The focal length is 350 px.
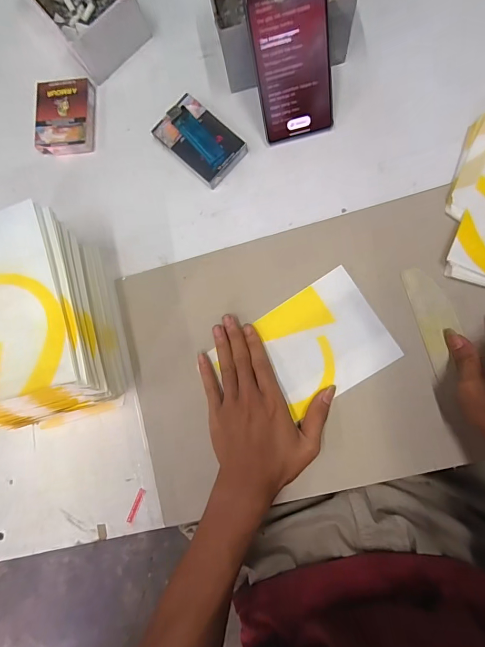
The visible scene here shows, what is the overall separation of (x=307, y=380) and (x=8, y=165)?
0.462 metres

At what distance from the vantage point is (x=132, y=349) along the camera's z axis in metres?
0.416

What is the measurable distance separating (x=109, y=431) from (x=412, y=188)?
1.458 feet

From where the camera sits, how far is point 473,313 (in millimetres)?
369

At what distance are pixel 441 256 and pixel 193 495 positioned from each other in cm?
37.2

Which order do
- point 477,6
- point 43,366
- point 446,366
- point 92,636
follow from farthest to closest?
1. point 92,636
2. point 477,6
3. point 446,366
4. point 43,366

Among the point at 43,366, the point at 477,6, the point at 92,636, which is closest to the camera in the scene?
the point at 43,366

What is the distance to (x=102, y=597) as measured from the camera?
1135 mm

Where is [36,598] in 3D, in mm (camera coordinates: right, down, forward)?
(-674, 901, 1157)

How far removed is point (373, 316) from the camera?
37.3 cm

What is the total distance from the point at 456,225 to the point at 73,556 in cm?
140.9

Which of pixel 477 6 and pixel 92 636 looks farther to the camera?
pixel 92 636

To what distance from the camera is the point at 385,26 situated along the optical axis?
417mm

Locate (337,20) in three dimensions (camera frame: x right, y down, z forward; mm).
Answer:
(95, -304, 354)

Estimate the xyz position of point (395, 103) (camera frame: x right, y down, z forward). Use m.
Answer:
(0.176, -0.253, 0.406)

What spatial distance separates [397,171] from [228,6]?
0.270m

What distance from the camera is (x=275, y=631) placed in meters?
0.406

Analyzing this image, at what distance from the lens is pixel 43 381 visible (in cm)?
32.1

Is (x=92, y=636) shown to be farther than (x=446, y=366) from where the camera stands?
Yes

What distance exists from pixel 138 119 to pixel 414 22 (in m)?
0.348

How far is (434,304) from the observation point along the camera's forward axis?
14.74 inches

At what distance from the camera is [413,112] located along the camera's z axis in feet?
1.317

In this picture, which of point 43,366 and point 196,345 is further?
point 196,345
